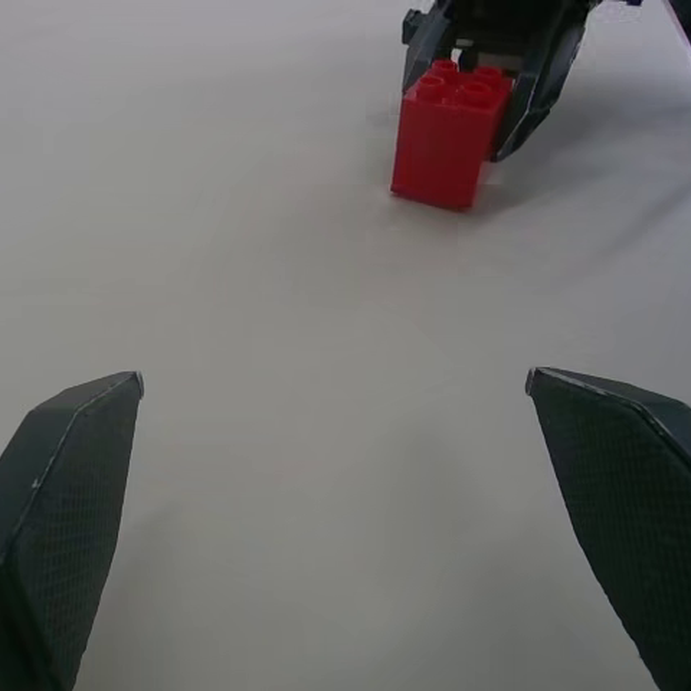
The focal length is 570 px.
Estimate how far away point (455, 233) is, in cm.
20.0
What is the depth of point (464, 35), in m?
0.230
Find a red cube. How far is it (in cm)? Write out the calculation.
Pixel: (449, 130)
Endpoints: (427, 203), (462, 74)
Size in pixels = sqrt((462 - 427)^2 + (203 - 74)^2) = 134 px
Actual size ≈ 4.8 cm
Distance from the camera = focal length * actual size / size in pixels = 570 * 4.8 / 134 = 20.4 cm
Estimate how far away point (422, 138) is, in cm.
20.3
